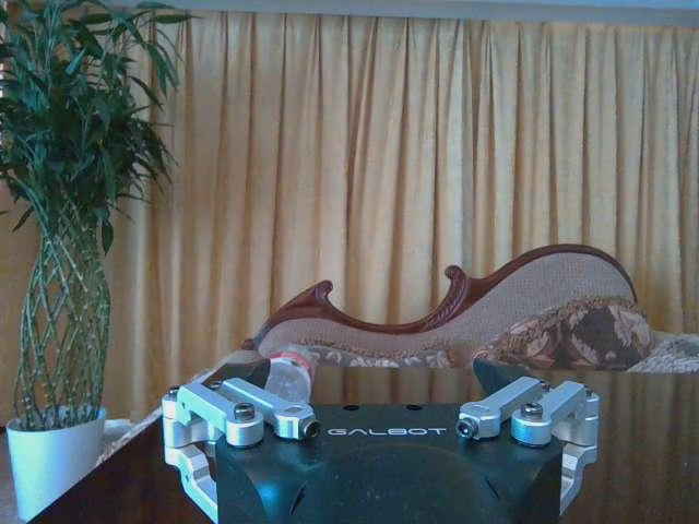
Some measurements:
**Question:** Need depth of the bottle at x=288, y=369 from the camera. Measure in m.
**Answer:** Its depth is about 0.440 m.

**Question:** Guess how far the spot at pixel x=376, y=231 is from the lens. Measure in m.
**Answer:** Looks like 2.387 m.

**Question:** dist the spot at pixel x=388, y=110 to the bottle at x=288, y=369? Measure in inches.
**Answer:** About 86.3 in.

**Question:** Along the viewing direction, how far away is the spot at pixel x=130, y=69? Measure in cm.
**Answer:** Its depth is about 228.8 cm.

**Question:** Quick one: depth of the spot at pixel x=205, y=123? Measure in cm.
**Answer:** Close to 235.5 cm.

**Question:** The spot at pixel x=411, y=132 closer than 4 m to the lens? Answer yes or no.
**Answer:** yes

